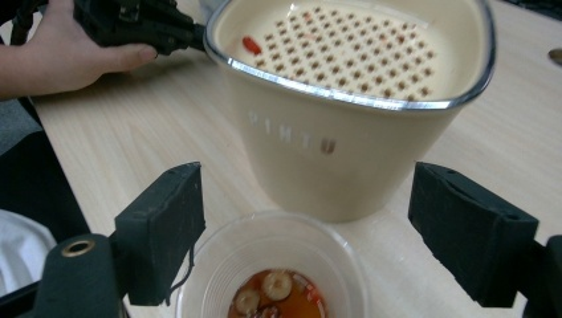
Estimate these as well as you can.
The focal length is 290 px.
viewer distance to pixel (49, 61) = 26.3 cm
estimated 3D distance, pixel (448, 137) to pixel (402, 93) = 14.8 cm
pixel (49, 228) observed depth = 27.8 cm
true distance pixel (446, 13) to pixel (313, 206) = 15.1 cm
